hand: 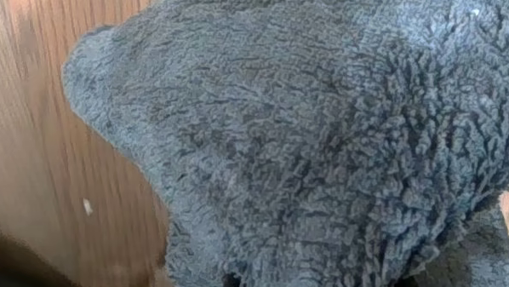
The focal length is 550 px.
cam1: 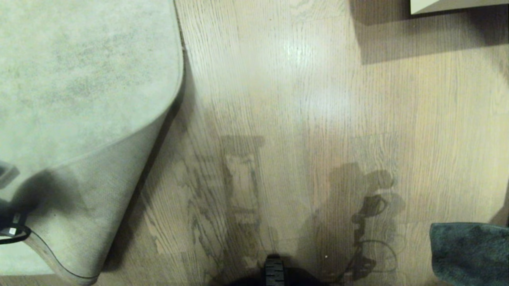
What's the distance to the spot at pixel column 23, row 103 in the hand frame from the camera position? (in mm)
470 millimetres
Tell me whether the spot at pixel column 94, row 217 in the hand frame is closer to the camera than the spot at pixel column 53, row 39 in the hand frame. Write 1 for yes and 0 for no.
0
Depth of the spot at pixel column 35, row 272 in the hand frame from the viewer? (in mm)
544 millimetres
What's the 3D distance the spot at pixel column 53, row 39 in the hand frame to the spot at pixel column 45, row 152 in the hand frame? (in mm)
103 millimetres
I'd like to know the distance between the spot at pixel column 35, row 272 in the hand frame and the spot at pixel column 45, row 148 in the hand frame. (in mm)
141 millimetres
